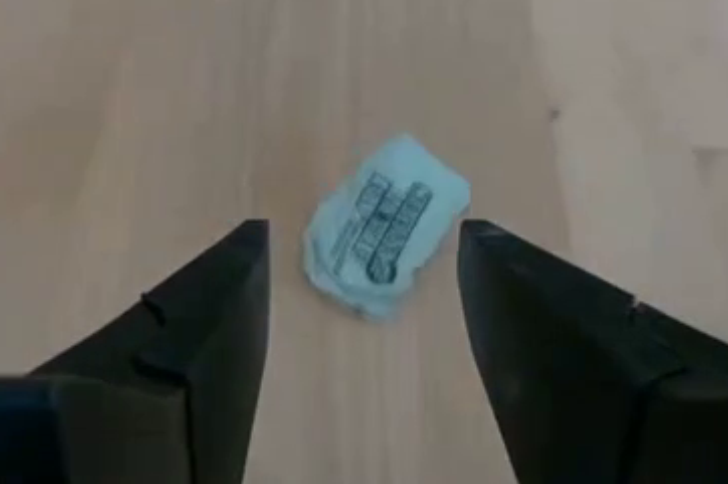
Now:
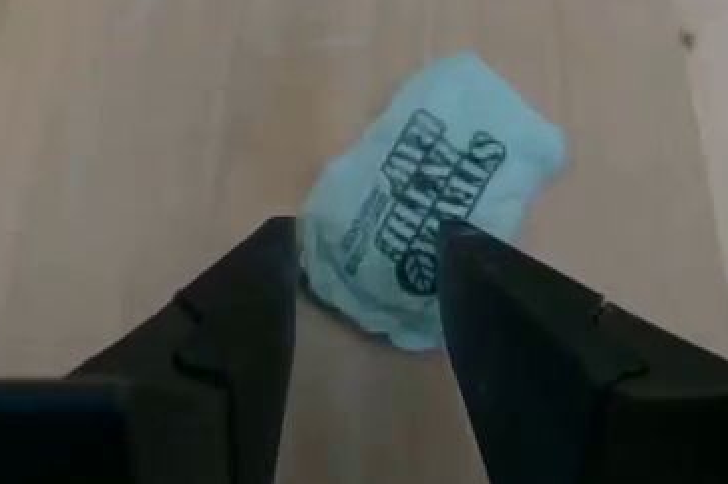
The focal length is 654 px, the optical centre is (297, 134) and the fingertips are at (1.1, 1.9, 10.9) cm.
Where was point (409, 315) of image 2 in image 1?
[373, 298]
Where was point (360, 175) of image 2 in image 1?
[340, 212]
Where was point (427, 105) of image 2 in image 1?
[381, 166]
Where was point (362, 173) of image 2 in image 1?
[341, 211]
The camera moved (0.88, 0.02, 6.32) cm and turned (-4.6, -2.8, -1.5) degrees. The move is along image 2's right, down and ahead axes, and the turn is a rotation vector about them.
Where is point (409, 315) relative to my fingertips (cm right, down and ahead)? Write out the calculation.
Match in image 1: (373, 298)
Lens distortion: small
With the camera's turn undone = (373, 298) rotated by (4.6, 2.8, 1.5) degrees = (400, 246)
Parallax in y = 246 - 315 = -69 px
Pixels from centre = 246 - 134 = 112 px
Depth = (focal length · move down - pixels from centre · move ahead) / parallax = (654 · 0.02 - 112 · 6.32) / (-69) = (13.08 - 707.84) / (-69) = -694.76 / (-69) = 10.1 cm
Right of the camera = (x - centre x) · depth / focal length = (409 - 297) · 10.1 / 654 = 1.7 cm
Down from the camera = (y - centre y) · depth / focal length = (315 - 134) · 10.1 / 654 = 2.8 cm
From the fingertips = (right, down, depth) - fingertips = (1.7, 2.8, 10.1) - (1.1, 1.9, 10.9) = (0.6, 0.9, -0.8) cm
Between the fingers? yes
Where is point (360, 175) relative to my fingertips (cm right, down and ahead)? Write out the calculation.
Match in image 1: (340, 212)
Lens distortion: small
With the camera's turn undone = (340, 212) rotated by (4.6, 2.8, 1.5) degrees = (370, 161)
Parallax in y = 161 - 175 = -14 px
Pixels from centre = 161 - 134 = 27 px
Depth = (focal length · move down - pixels from centre · move ahead) / parallax = (654 · 0.02 - 27 · 6.32) / (-14) = (13.08 - 170.64) / (-14) = -157.56 / (-14) = 11.3 cm
Right of the camera = (x - centre x) · depth / focal length = (360 - 297) · 11.3 / 654 = 1.1 cm
Down from the camera = (y - centre y) · depth / focal length = (175 - 134) · 11.3 / 654 = 0.7 cm
From the fingertips = (right, down, depth) - fingertips = (1.1, 0.7, 11.3) - (1.1, 1.9, 10.9) = (0.0, -1.2, 0.4) cm
Between the fingers? maybe
